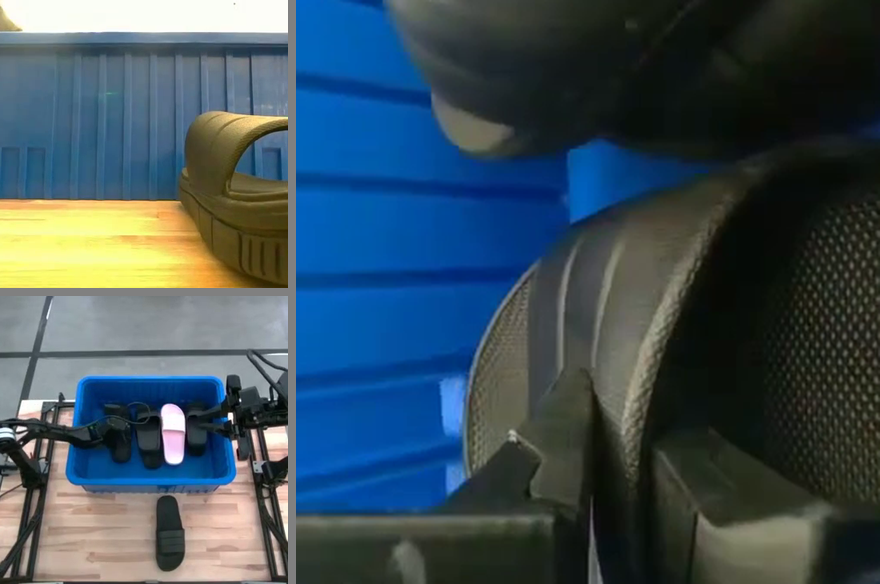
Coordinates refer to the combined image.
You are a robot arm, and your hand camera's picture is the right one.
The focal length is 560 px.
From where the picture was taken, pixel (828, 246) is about 11.9 cm away.
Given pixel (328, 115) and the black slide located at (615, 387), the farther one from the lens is pixel (328, 115).
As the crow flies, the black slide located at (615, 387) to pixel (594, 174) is 14.9 cm.
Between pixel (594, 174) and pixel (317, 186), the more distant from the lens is pixel (594, 174).
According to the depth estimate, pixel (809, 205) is 11.9 cm from the camera.
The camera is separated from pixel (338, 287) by 17.6 cm.
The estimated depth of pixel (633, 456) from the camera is 7.9 cm.
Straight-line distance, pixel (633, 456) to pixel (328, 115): 15.4 cm.
